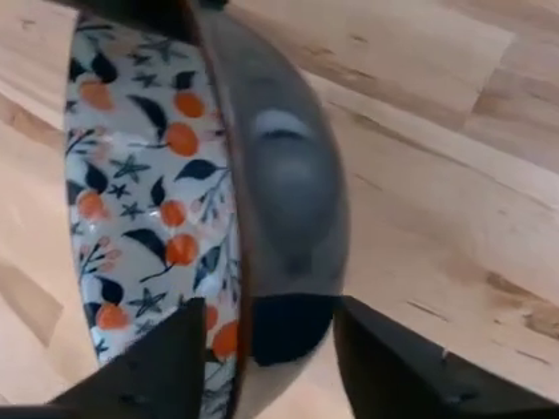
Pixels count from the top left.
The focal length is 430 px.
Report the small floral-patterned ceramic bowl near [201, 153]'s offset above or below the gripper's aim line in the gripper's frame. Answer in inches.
1.2 inches up
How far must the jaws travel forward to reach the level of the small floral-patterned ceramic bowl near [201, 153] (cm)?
6.3 centimetres
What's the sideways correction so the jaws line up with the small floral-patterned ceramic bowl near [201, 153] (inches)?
0.9 inches left
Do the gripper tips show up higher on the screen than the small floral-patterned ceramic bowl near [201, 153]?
no
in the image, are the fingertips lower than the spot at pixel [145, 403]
no
